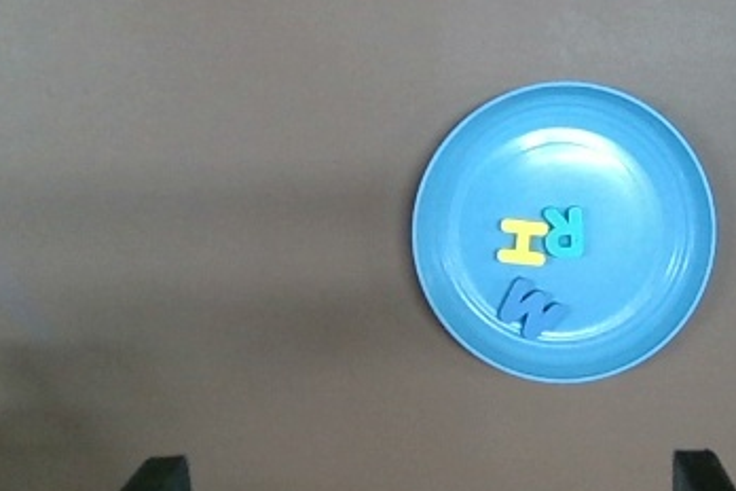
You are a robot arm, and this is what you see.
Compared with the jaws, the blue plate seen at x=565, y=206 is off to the right.
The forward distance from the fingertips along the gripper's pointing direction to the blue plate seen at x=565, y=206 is 15.2in.
